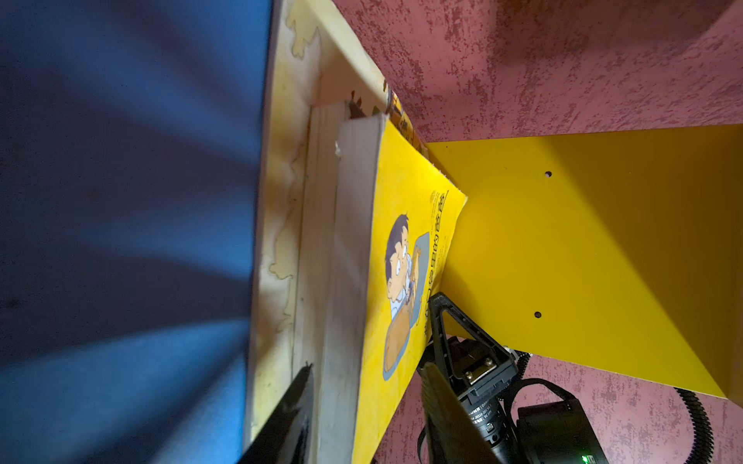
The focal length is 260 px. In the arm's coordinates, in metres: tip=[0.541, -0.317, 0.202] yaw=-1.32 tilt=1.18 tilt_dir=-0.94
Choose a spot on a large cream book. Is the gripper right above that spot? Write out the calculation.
Large cream book: pixel (319, 209)
Going straight down, the gripper lands at: (350, 376)
Offset right in the picture ~ 0.012 m, ignoring height (the point only appears left of the landing spot because of the viewpoint)
Offset up in the picture ~ 0.057 m
Picture right, in the arm's axes = (cos(yaw), sin(yaw)) = (cos(-1.32), sin(-1.32)) = (0.248, -0.969)
Picture up, in the arm's axes = (-sin(yaw), cos(yaw)) = (0.969, 0.248)
Move = offset right * picture right + offset up * picture up = 0.012 * (0.248, -0.969) + 0.057 * (0.969, 0.248) = (0.058, 0.003) m
Target = tip + move = (0.541, -0.317) + (0.058, 0.003) = (0.599, -0.314) m
Length of the move = sqrt(0.058**2 + 0.003**2) = 0.058 m
Lined up (within 0.02 m)? 0.058 >= 0.02, so no
